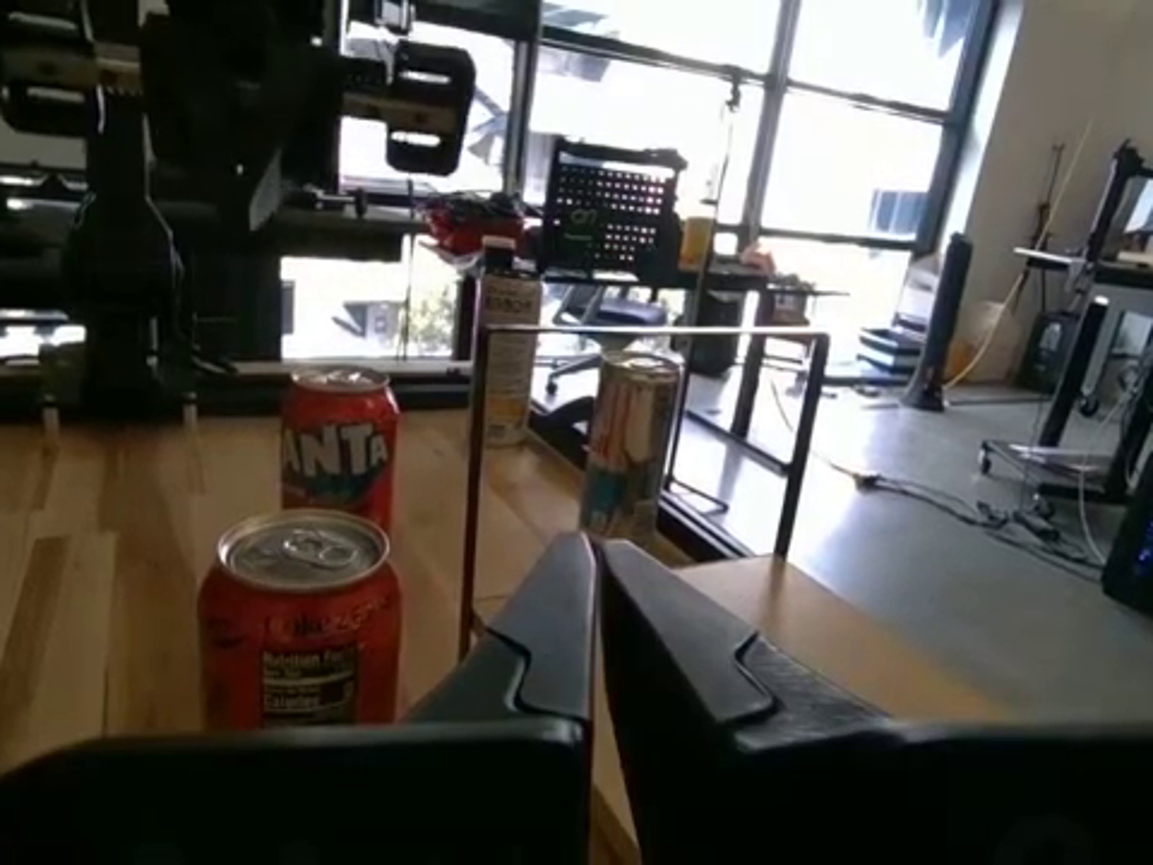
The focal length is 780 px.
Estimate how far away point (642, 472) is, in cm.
50.6
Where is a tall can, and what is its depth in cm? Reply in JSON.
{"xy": [637, 380], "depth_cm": 48.8}
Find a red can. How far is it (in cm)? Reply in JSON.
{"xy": [339, 409], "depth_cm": 41.6}
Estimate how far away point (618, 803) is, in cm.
27.5
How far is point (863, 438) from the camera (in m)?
3.768
